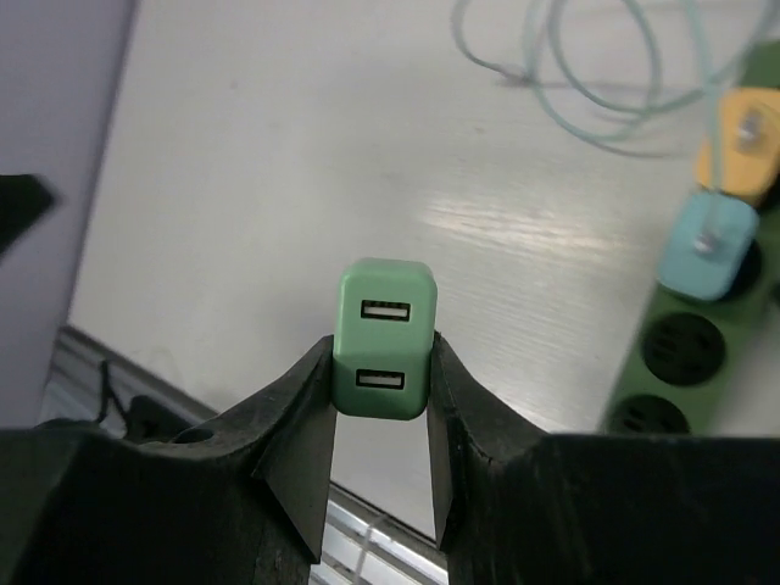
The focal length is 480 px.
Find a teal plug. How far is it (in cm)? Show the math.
Location: (383, 341)
Opposite edges: (336, 334), (432, 343)
Apparent span = √((432 − 336)² + (343 − 334)²) = 96 px
Actual span ≈ 2.5 cm
Depth = focal length × actual span ÷ apparent span = 480 × 2.5 ÷ 96 = 12.5 cm
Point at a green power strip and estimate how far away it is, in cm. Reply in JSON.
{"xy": [689, 346], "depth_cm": 23.3}
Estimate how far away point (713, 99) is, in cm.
26.3
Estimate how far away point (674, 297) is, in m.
0.241
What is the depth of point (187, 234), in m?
0.499
